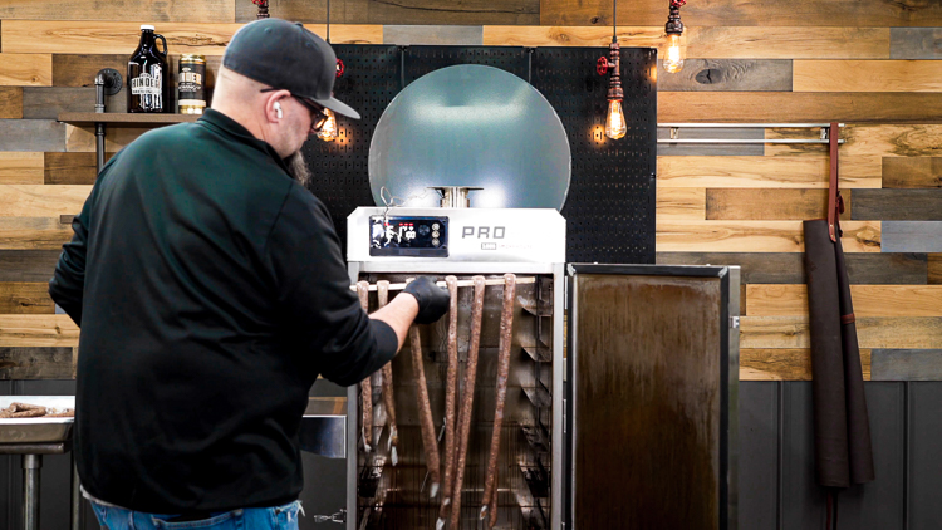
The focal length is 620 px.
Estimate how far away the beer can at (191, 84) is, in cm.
270.3
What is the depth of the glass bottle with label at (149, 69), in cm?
274.2
